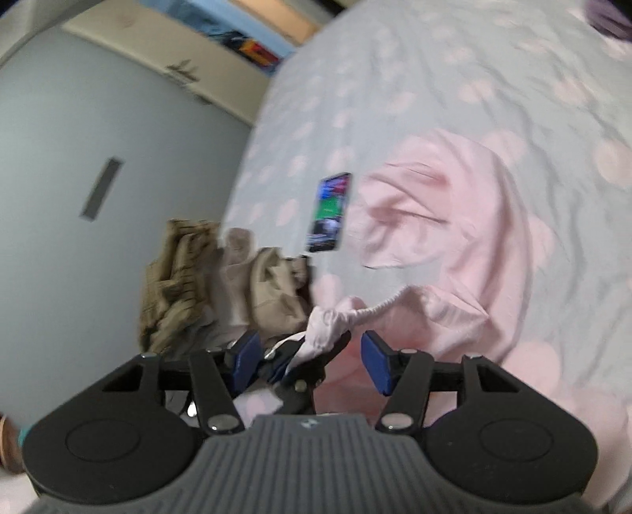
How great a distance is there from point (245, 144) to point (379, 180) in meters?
2.00

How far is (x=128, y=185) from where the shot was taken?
1468 millimetres

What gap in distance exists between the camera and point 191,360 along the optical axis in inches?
3.28

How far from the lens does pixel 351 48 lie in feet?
2.77

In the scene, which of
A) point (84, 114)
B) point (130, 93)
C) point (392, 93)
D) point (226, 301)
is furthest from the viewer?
point (130, 93)

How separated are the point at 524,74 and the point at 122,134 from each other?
1.99 m

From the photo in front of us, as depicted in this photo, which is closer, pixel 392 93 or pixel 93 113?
pixel 392 93

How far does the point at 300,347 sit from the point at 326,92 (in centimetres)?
89.7

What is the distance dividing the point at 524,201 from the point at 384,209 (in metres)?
0.20

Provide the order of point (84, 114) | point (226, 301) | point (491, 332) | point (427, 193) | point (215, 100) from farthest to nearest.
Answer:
point (215, 100) → point (84, 114) → point (226, 301) → point (427, 193) → point (491, 332)

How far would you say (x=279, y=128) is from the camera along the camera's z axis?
99.4 centimetres

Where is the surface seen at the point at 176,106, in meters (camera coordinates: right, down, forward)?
(-0.980, -1.152, 1.740)

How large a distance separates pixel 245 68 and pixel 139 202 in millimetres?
1670

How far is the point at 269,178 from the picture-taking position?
2.873 ft

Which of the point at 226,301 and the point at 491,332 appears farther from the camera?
the point at 226,301

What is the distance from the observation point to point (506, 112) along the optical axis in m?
0.35

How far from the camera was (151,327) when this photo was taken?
1.421ft

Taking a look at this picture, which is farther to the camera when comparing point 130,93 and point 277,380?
point 130,93

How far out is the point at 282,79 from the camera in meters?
1.28

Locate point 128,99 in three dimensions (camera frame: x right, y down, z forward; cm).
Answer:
(-124.8, -113.4, 147.2)

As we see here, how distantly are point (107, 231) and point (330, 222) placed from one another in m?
1.42

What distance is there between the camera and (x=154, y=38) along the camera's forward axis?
5.056 ft

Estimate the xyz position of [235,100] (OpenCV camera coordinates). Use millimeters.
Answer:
(-609, -1308, 2015)
